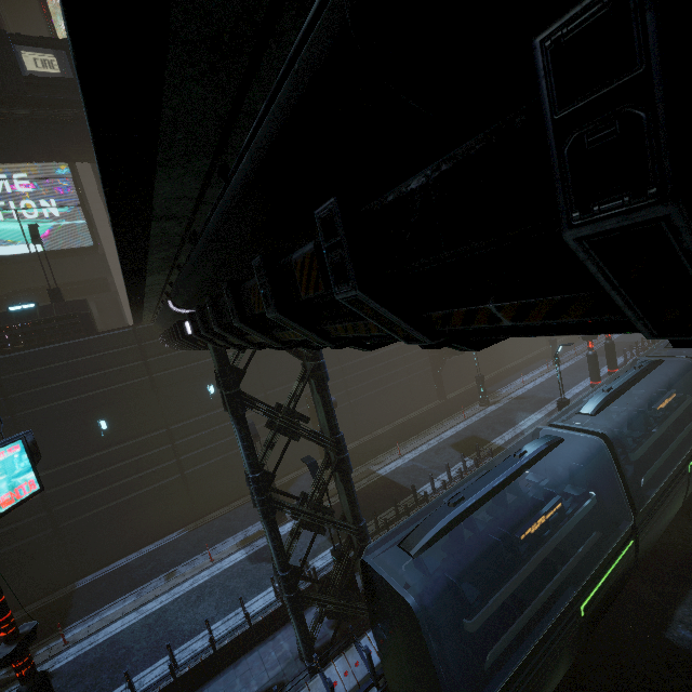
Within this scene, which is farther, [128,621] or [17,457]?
[128,621]

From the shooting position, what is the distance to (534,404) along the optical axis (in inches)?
989

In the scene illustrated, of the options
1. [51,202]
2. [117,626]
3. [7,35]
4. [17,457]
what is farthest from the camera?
[51,202]

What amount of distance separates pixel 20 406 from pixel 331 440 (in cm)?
1649

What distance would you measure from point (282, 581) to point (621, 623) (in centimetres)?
1058

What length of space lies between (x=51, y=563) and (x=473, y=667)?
20.3 m

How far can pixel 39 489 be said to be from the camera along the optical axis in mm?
8570

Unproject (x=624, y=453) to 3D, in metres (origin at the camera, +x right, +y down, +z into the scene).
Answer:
(9.61, 3.71, 11.95)

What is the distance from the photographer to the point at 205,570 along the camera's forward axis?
53.3ft

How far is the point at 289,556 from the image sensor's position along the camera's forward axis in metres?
10.5

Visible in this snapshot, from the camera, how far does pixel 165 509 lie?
65.6 feet

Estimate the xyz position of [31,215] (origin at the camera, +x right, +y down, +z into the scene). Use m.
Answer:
(-22.60, -9.37, 24.89)

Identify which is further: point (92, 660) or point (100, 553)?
point (100, 553)

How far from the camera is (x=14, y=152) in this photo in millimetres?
19766

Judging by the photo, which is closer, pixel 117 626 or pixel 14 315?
pixel 117 626

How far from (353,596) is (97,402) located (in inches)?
629

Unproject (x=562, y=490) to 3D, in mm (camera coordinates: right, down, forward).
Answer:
(6975, 4644, 11133)

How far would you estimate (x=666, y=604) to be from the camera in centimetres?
1096

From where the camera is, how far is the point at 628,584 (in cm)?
1188

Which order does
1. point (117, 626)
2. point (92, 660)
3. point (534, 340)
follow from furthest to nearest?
point (534, 340), point (117, 626), point (92, 660)

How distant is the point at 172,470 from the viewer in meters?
20.0

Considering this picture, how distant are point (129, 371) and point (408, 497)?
1646 cm

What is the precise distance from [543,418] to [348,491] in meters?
17.5
